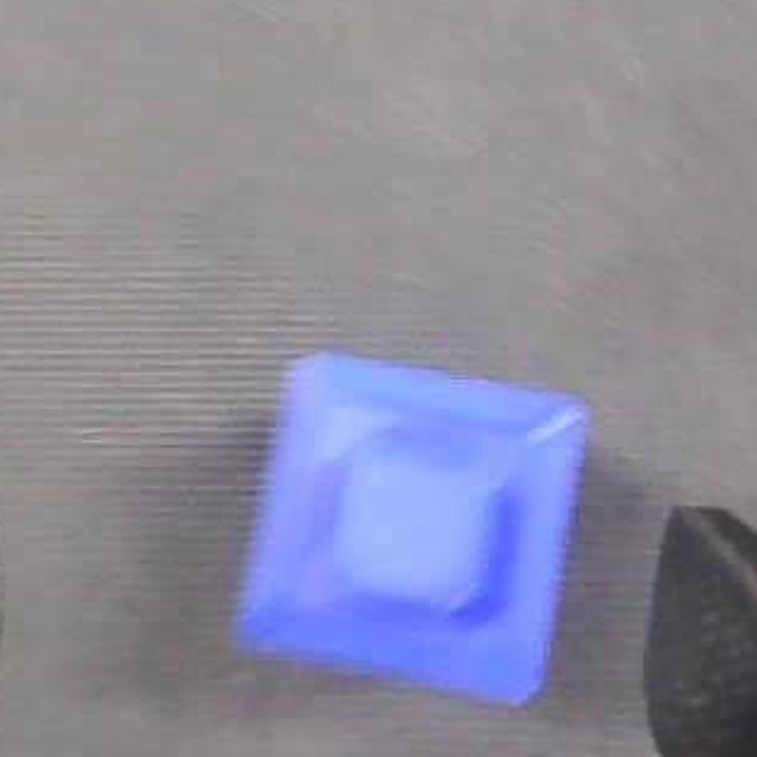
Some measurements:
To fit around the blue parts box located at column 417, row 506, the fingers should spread 4.9 cm.
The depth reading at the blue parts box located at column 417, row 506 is 17.5 cm.
